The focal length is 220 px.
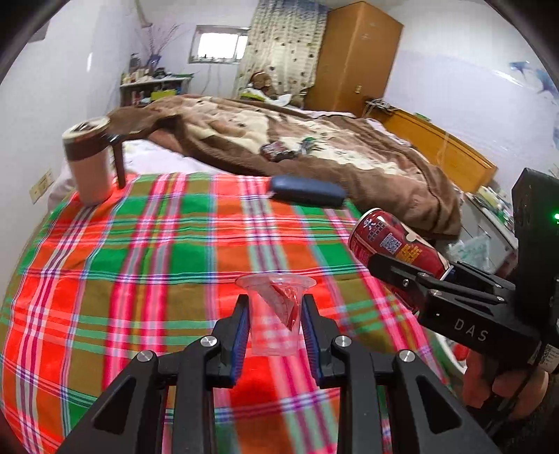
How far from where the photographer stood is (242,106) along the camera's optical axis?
1.240 metres

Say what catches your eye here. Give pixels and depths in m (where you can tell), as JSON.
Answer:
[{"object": "clear plastic cup", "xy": [276, 335]}, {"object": "can", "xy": [395, 244], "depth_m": 0.141}, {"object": "dark blue glasses case", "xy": [307, 192]}, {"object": "plaid cloth", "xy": [140, 262], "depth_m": 0.209}, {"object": "brown blanket", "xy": [314, 140], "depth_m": 0.803}]

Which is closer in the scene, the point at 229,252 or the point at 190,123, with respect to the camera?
the point at 229,252

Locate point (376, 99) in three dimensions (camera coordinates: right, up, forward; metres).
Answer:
(0.989, 1.454, 1.604)

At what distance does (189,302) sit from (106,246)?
14.4cm

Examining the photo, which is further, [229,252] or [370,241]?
[229,252]

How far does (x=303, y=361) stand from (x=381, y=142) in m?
1.504

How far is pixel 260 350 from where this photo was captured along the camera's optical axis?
0.109 meters

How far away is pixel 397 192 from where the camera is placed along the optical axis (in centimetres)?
70.1

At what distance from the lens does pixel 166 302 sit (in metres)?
0.186

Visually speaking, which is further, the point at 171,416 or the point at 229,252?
the point at 229,252

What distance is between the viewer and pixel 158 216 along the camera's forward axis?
0.883 feet

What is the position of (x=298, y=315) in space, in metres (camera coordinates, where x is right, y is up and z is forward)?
(0.012, -0.038, 0.112)

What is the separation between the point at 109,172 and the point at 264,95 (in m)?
2.337

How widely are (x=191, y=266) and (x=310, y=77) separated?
270.9 centimetres

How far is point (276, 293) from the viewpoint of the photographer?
0.361ft

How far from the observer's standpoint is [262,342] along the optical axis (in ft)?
0.359

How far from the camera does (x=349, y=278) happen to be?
0.258 m
